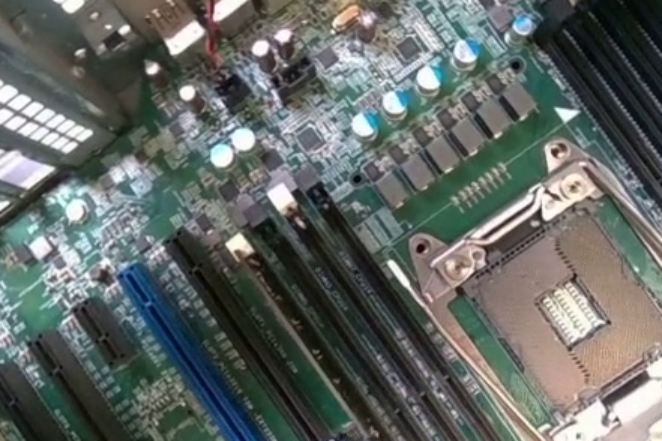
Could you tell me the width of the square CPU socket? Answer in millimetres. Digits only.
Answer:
48
